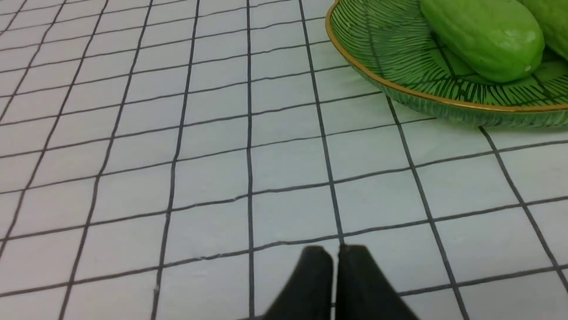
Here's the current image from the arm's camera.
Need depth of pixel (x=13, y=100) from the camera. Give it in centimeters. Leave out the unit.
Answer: 42.8
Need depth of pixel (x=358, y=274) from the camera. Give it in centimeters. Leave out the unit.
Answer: 10.0
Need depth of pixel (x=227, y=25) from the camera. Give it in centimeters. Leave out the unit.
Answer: 46.6
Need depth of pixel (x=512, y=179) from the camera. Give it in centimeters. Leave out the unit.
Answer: 28.0
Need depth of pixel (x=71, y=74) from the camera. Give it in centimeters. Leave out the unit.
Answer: 44.4
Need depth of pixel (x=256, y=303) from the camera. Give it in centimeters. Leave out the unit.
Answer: 25.2
